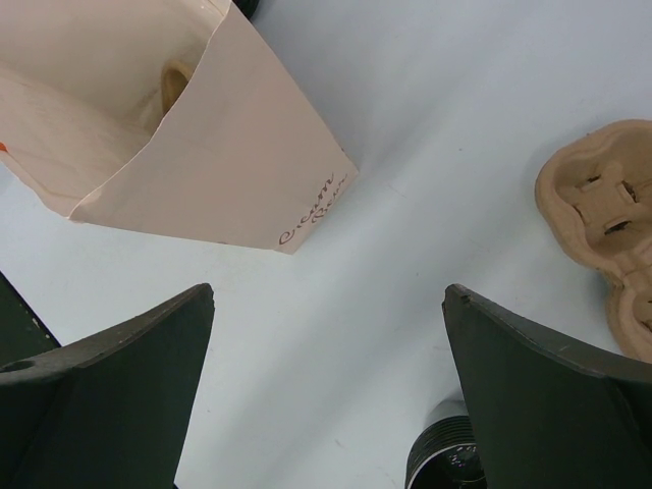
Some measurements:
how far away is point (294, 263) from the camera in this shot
Roughly 42 cm from the viewpoint.
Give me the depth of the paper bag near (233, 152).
That's 21 cm.
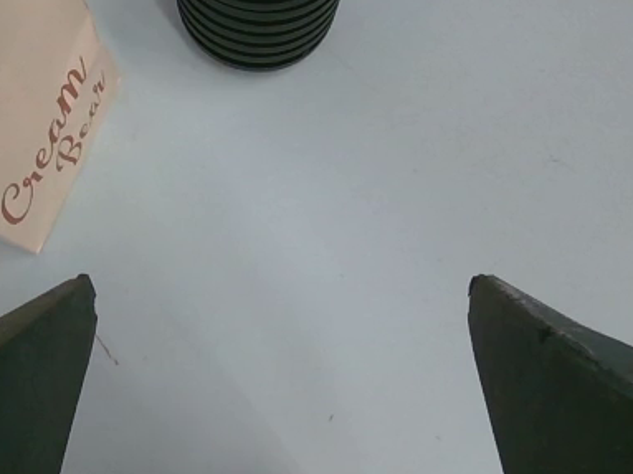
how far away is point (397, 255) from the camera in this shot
Roughly 35 cm from the viewpoint.
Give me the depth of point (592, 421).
That's 9 cm.
